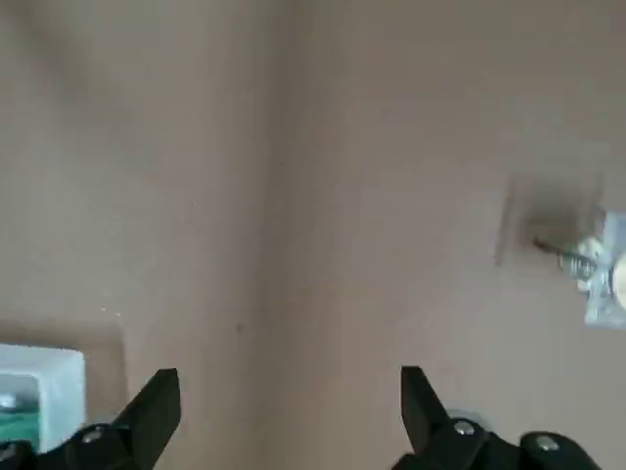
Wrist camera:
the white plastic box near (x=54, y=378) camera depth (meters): 0.566
